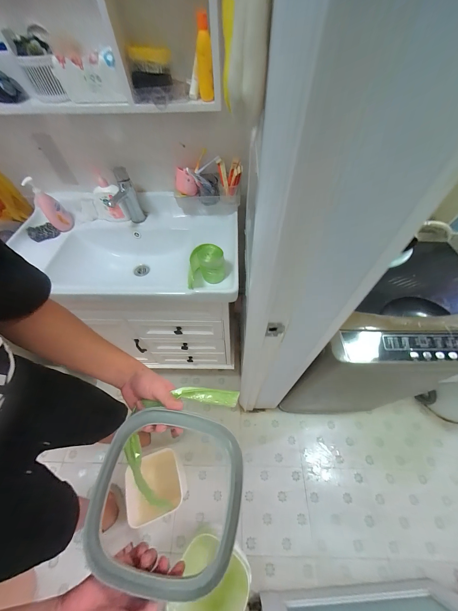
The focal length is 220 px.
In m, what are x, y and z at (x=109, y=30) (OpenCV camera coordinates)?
(-0.248, -0.574, 0.458)

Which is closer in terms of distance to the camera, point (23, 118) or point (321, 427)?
point (23, 118)

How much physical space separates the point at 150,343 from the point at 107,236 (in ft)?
1.528

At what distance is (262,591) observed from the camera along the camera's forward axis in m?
0.836

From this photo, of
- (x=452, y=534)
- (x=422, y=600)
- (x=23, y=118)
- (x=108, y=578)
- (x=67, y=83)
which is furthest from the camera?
(x=452, y=534)

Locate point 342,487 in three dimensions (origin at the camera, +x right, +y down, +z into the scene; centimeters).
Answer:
(53.0, 84.9, 102.6)

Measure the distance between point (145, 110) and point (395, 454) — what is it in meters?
1.698

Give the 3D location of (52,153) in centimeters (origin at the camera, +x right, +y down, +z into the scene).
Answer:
(-58.6, -50.3, 73.0)

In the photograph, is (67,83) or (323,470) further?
(323,470)

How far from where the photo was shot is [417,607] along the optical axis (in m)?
0.710

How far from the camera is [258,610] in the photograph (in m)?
0.798

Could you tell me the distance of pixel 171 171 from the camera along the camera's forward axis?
2.715ft

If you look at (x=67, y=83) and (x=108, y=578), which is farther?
(x=67, y=83)

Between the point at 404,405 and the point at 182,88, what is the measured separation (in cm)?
167.1

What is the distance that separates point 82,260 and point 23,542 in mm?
868

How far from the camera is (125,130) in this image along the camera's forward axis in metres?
0.722

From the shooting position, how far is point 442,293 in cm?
99.1

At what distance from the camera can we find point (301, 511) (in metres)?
0.973

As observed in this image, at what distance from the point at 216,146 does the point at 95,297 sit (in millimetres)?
589

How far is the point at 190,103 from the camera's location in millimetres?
544

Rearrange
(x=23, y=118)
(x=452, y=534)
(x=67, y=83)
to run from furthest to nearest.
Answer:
(x=452, y=534), (x=23, y=118), (x=67, y=83)

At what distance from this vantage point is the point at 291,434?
3.710ft

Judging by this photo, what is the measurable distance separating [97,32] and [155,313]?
682mm
